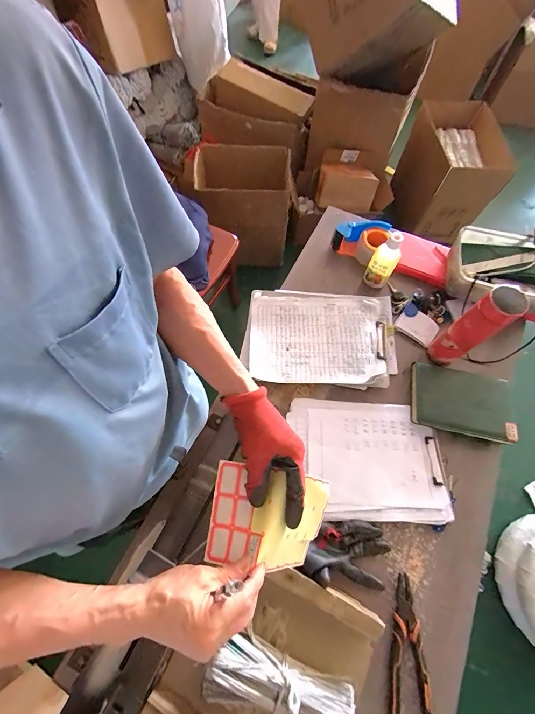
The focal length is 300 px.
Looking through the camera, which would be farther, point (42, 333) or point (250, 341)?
point (250, 341)

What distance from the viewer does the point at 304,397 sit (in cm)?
67.6

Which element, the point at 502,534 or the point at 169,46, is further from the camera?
the point at 169,46

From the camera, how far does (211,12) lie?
167.1 centimetres

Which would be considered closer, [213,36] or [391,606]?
[391,606]

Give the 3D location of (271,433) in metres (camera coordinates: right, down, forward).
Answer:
(0.005, 0.094, 0.371)

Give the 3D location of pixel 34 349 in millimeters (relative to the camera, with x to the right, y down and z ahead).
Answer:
(-151, -5, 196)

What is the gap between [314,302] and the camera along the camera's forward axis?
2.400 feet

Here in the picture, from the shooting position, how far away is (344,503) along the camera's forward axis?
57.6 centimetres

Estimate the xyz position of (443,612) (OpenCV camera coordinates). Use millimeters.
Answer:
(304, 440, 523)

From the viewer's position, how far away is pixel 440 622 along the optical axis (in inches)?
20.25

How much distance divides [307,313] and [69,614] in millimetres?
627

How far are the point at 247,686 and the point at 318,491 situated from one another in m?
0.299

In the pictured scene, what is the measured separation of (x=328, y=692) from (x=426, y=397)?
51.2 centimetres

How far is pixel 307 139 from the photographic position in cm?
157.9

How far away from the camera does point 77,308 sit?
0.714ft

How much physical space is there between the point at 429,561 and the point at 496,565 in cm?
74.1

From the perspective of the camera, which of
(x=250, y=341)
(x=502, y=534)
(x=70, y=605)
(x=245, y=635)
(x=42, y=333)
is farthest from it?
(x=502, y=534)

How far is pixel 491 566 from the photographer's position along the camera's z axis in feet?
3.314

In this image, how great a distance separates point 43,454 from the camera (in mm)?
224

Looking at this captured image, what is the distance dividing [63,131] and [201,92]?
2.058m

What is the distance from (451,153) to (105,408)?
1.717 meters

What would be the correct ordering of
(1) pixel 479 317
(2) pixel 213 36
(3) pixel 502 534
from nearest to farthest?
(1) pixel 479 317, (3) pixel 502 534, (2) pixel 213 36
